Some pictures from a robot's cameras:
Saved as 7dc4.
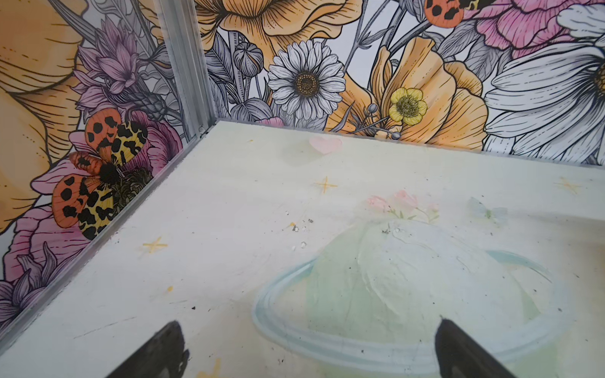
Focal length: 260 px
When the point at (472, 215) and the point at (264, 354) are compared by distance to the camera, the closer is the point at (264, 354).
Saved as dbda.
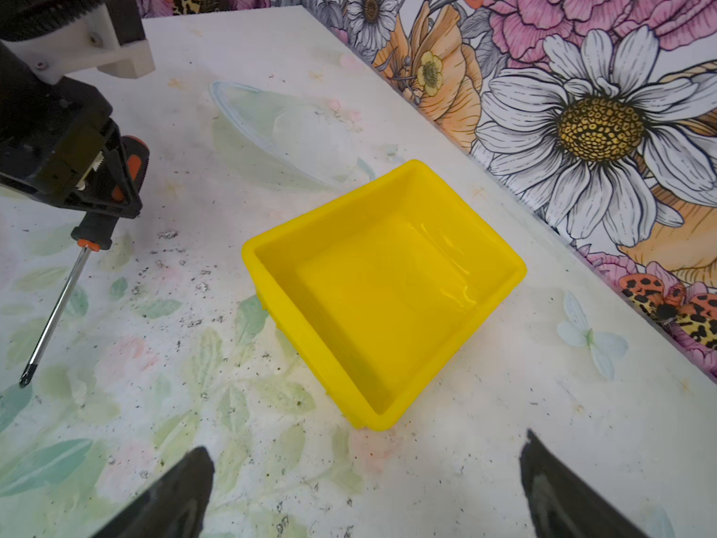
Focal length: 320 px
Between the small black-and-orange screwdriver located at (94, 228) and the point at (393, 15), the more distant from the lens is the point at (393, 15).
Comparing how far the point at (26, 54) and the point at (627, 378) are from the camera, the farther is the point at (627, 378).
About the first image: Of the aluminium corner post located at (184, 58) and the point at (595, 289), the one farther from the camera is the aluminium corner post located at (184, 58).
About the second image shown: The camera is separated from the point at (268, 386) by twenty-eight centimetres.
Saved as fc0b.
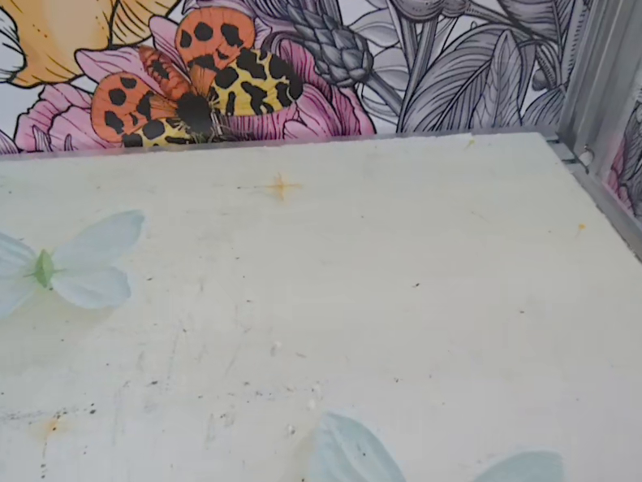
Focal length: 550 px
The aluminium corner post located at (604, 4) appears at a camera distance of forty-two centimetres.
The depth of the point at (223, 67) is forty-two centimetres.
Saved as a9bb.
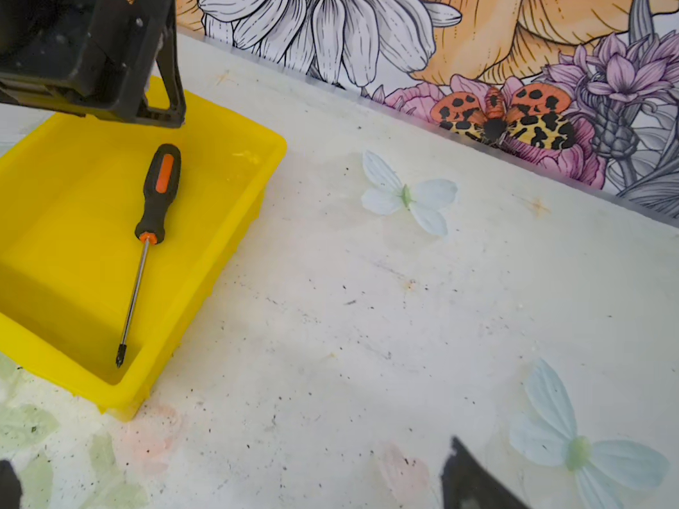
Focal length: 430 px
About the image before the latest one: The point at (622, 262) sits thirty-one centimetres from the camera.
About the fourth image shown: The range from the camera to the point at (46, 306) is twenty-nine centimetres.
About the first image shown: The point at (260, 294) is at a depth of twenty-two centimetres.
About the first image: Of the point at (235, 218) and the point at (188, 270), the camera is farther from the point at (235, 218).
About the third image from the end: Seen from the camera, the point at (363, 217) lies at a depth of thirty-seven centimetres.
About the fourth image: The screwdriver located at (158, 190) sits thirty-five centimetres from the camera.
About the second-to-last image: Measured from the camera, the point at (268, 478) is twenty-one centimetres away.
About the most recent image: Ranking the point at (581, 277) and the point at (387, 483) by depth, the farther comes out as the point at (581, 277).
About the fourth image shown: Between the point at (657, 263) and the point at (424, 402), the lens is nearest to the point at (424, 402).
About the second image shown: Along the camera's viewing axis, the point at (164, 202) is thirty-five centimetres out.
